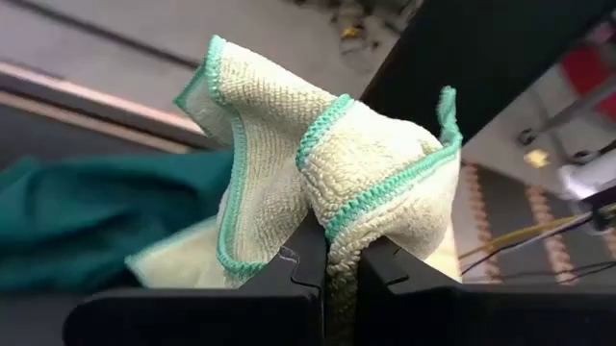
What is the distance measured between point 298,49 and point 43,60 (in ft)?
4.684

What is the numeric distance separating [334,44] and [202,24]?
0.975m

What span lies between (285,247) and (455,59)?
1.495 m

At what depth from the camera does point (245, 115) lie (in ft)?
0.428

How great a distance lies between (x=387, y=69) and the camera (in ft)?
4.875

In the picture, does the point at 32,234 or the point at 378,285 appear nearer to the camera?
the point at 378,285

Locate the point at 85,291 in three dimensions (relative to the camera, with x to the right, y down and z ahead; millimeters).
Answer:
(-199, 105, 275)

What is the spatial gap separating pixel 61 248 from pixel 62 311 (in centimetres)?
5.3

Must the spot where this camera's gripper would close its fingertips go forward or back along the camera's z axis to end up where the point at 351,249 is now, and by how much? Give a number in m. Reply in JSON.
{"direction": "back", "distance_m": 0.030}

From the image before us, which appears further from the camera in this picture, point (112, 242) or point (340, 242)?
point (112, 242)

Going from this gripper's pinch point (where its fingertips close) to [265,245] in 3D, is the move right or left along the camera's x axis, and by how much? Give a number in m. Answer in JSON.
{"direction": "left", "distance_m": 0.027}

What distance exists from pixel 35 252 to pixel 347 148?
304mm

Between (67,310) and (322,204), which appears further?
(67,310)

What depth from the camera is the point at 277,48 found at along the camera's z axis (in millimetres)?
2106

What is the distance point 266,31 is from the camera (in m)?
2.162

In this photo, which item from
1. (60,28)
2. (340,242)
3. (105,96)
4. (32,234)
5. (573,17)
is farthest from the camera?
(60,28)

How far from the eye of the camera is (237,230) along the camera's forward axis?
5.04 inches

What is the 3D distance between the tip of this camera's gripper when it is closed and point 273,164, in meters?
0.040

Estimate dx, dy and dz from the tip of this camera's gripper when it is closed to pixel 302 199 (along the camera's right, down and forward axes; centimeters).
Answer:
(-1.3, -0.9, 0.3)

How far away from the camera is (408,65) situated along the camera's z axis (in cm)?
143.5

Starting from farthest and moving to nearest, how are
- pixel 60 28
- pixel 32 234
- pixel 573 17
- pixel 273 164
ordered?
pixel 60 28 → pixel 573 17 → pixel 32 234 → pixel 273 164

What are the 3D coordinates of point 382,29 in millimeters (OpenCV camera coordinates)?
(680, -1326, 2846)

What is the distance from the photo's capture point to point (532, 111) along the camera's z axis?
2.808m

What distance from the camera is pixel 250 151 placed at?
13.3cm

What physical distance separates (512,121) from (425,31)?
1.792 metres

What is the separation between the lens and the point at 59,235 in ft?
0.871

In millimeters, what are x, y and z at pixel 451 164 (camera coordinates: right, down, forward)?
(49, -3, 107)
